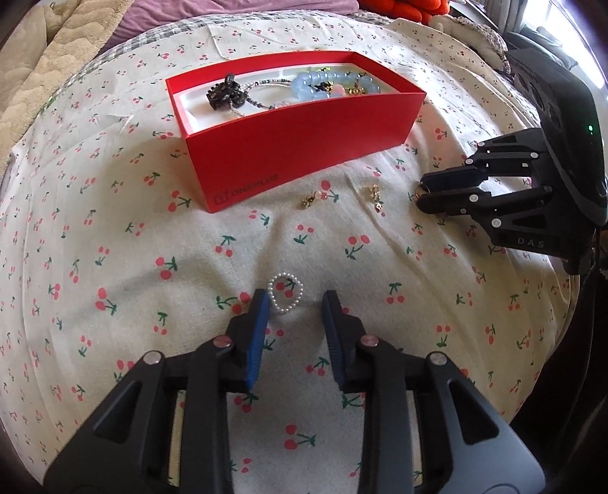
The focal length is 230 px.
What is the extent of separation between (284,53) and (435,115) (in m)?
0.16

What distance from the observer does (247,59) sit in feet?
0.45

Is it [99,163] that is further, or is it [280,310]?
[99,163]

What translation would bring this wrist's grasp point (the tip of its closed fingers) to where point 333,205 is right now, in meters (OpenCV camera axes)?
(0.025, -0.056, 0.014)

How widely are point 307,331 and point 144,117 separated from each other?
9.03 inches

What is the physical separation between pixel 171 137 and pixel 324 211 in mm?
136

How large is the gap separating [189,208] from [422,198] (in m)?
0.16

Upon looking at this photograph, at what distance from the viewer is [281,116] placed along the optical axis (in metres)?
0.10

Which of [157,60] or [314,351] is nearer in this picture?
[314,351]

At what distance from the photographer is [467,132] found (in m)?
0.21

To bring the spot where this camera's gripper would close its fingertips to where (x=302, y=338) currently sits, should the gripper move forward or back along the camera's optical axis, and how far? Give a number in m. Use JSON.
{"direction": "back", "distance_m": 0.026}

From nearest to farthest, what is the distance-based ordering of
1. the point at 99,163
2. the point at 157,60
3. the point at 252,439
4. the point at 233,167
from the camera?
the point at 252,439
the point at 233,167
the point at 99,163
the point at 157,60

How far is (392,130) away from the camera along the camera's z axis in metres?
0.16

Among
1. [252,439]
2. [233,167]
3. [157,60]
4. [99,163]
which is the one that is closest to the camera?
[252,439]

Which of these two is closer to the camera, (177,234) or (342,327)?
(342,327)

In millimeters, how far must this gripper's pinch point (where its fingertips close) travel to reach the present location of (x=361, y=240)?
53

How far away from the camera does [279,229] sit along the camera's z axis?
5.24 inches

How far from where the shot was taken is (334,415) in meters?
0.09

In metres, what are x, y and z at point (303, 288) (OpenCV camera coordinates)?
(0.005, 0.025, 0.118)

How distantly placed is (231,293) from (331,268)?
0.05 metres

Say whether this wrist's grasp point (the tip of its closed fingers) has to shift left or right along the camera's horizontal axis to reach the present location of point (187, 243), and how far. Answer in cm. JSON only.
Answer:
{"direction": "left", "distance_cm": 5.7}

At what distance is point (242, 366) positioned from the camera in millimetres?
68

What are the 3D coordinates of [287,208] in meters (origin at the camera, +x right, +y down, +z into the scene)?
(-0.004, -0.019, 0.141)

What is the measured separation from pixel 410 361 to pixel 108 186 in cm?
20.9

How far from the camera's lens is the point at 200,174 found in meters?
0.11

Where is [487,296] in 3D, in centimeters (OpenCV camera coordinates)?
(13.3, 3.9, 11.6)

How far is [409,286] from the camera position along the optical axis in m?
0.12
